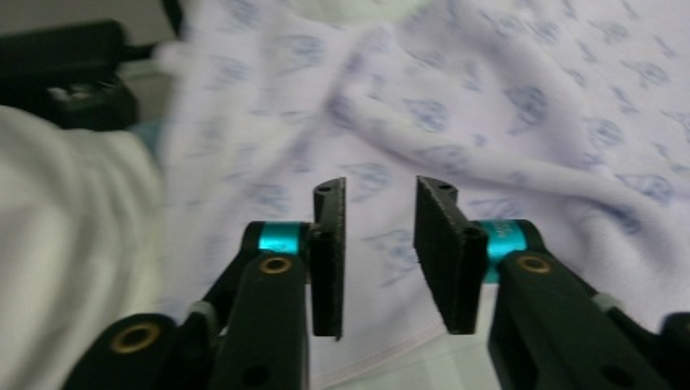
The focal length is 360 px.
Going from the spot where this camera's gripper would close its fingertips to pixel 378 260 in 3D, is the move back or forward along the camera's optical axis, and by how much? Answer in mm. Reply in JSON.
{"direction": "forward", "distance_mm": 69}

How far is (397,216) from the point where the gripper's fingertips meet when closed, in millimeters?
86

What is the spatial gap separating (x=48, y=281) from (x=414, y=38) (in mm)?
295

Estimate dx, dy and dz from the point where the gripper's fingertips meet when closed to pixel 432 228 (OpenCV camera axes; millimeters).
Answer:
(14, 2, -18)

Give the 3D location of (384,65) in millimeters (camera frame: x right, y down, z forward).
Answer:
(29, -93, 254)

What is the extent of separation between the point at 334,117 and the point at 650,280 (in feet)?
0.63

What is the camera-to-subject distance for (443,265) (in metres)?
0.09

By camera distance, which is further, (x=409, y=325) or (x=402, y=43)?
(x=402, y=43)

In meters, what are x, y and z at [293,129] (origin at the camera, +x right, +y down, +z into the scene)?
(-0.032, -0.042, 0.225)

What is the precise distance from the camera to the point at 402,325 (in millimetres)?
163

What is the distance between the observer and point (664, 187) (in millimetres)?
201

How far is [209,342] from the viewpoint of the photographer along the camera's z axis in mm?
63

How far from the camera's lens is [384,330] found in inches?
6.39

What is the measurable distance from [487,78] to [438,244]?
196 mm

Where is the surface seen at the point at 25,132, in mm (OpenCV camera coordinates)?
(-257, -50, 283)

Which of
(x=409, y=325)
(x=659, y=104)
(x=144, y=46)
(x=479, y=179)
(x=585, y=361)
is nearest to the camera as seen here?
(x=585, y=361)

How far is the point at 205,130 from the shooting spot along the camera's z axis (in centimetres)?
23.0

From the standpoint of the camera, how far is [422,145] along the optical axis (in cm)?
21.1

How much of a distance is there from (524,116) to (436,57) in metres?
0.07

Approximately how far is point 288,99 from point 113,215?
0.17 m

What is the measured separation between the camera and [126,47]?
385 millimetres

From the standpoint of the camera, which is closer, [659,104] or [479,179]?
[479,179]

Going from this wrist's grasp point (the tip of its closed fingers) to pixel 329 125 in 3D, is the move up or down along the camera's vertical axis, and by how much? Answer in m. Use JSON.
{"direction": "up", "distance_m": 0.052}

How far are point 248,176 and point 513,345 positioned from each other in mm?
177

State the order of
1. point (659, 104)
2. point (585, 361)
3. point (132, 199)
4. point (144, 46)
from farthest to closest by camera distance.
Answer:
point (144, 46) → point (132, 199) → point (659, 104) → point (585, 361)

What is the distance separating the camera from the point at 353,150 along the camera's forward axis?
0.732 feet

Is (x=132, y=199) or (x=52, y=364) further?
(x=132, y=199)
